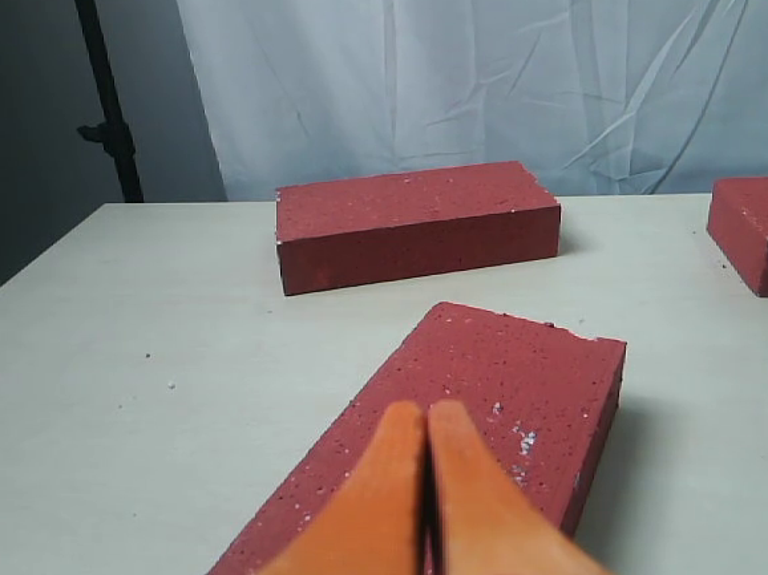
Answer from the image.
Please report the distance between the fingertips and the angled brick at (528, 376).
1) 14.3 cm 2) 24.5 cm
2
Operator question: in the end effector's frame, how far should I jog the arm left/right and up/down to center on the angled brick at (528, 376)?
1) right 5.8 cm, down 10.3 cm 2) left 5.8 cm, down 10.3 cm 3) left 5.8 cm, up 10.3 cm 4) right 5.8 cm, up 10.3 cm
1
